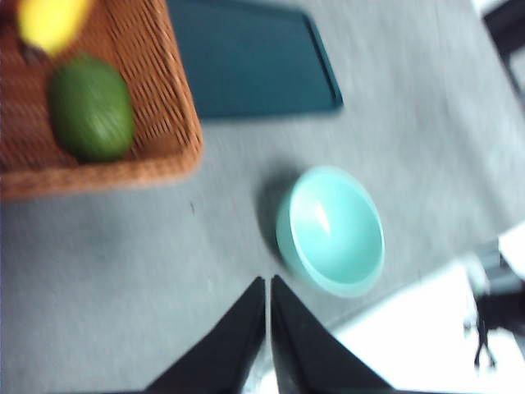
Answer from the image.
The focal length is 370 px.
- What's the camera depth reading for the wicker basket @ (x=160, y=91)?
A. 173 mm B. 98 mm C. 541 mm D. 306 mm
- D. 306 mm
- Quick check: fingertips to the banana @ (x=51, y=21), along the approach axis, how far?
A. 55 mm B. 195 mm C. 103 mm
- B. 195 mm
- Estimate the sideways and vertical offset of the avocado @ (x=90, y=107) from the gripper's line of sight.
A. left by 125 mm, then up by 39 mm B. right by 125 mm, then down by 39 mm C. left by 125 mm, then down by 39 mm D. right by 125 mm, then up by 39 mm
- A. left by 125 mm, then up by 39 mm
- What's the gripper-frame vertical offset between the gripper's line and the wicker basket @ (x=160, y=91)?
A. down by 45 mm B. up by 45 mm
- B. up by 45 mm
- how much sideways and how much vertical for the gripper to target the banana @ (x=51, y=21)
A. left by 160 mm, then down by 96 mm B. left by 160 mm, then up by 96 mm C. right by 160 mm, then down by 96 mm D. right by 160 mm, then up by 96 mm
- B. left by 160 mm, then up by 96 mm
- find the forward offset of the avocado @ (x=90, y=107) from the fingertips along the tool axis
A. 311 mm B. 161 mm
- B. 161 mm
- Side offset from my fingertips to the wicker basket @ (x=160, y=91)?
A. right by 90 mm B. left by 90 mm
- B. left by 90 mm
